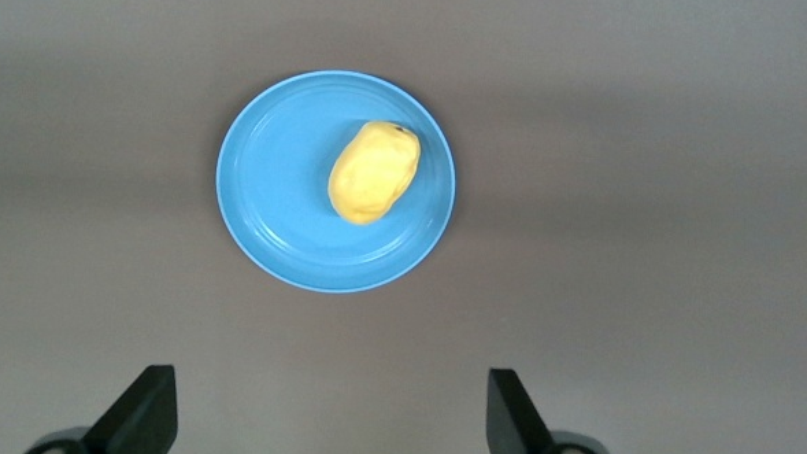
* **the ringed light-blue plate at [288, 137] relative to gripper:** Left: 0.056 m, up: 0.068 m, forward: 0.291 m
